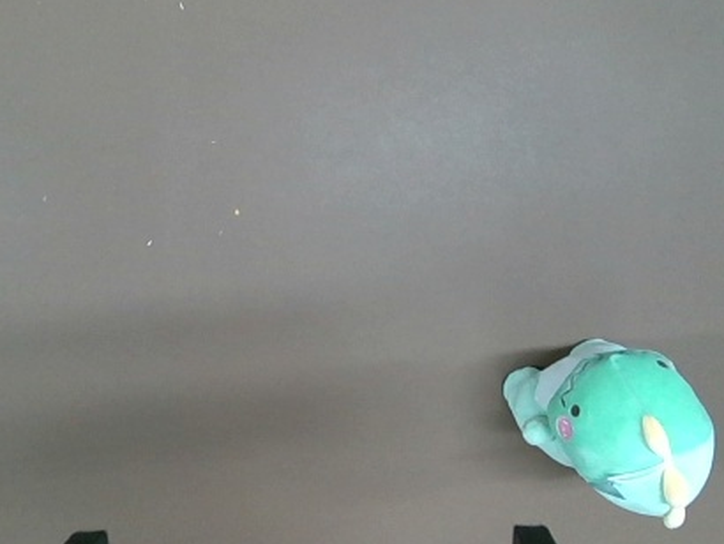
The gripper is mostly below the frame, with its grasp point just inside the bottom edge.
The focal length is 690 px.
Prompt: Give me the side offset to the green plush toy, measured from the fingertips. Measure in inches. Digits only. Count right as positive.
Response: +7.0

Prompt: Estimate how much forward motion is left before the fingertips draw level with the green plush toy. Measure in inches. Digits only.
Response: 10.8

